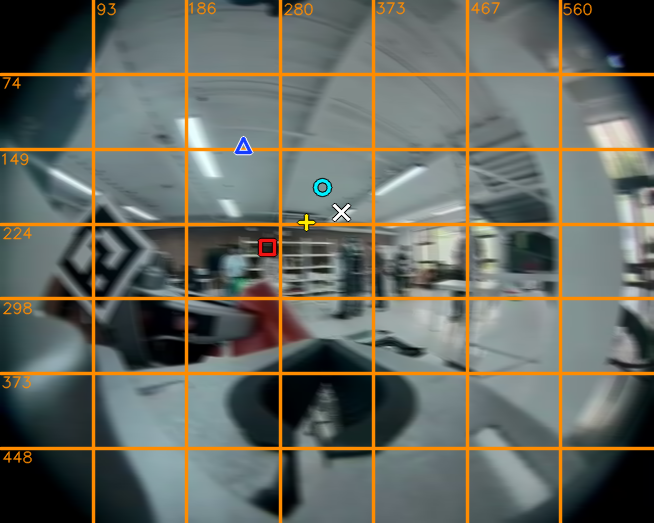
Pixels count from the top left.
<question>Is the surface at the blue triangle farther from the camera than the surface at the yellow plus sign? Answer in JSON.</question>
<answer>{"answer": false}</answer>
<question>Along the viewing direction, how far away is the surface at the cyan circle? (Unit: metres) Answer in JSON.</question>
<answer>{"answer_m": 3.34}</answer>
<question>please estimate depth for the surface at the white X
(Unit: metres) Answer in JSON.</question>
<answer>{"answer_m": 4.26}</answer>
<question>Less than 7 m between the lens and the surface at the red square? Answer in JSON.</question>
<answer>{"answer": true}</answer>
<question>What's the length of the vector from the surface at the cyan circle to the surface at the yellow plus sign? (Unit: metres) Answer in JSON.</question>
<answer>{"answer_m": 1.85}</answer>
